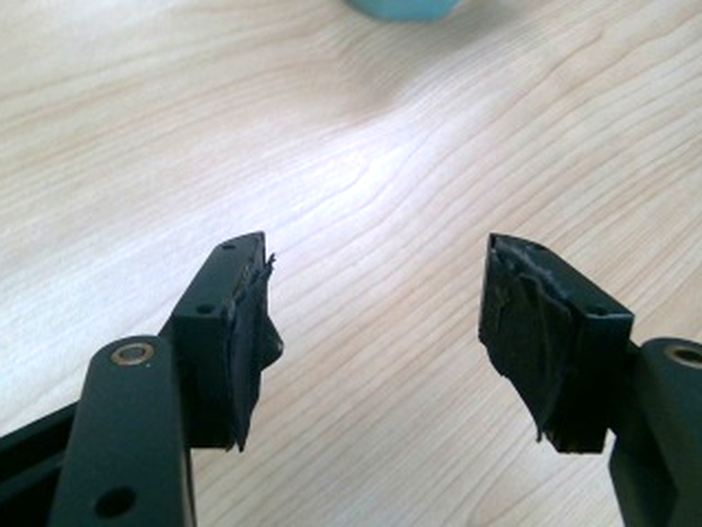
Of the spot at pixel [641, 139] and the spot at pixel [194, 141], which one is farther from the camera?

The spot at pixel [641, 139].

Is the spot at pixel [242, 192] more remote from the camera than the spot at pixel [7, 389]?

Yes.

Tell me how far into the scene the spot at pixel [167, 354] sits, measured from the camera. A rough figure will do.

7cm.

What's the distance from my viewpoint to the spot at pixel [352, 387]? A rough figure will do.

17cm.

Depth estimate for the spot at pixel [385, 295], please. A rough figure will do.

18cm.

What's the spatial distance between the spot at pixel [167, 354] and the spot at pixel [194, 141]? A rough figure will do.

13cm.

